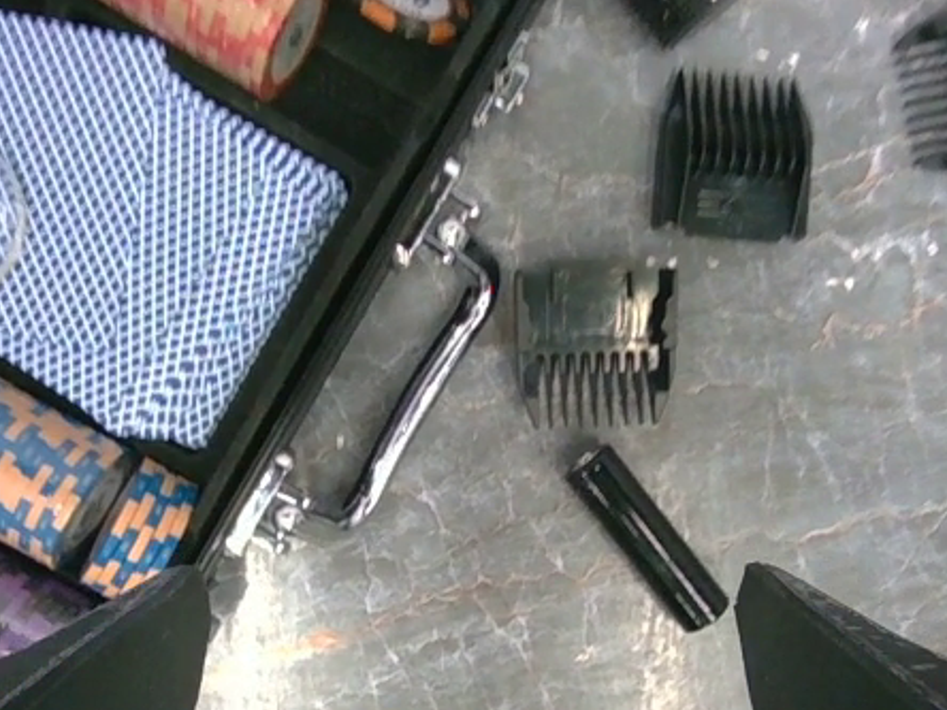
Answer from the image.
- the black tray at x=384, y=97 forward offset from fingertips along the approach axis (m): 0.182
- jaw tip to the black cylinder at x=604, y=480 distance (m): 0.149
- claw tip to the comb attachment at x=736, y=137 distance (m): 0.204
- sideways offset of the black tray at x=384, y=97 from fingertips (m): left 0.027
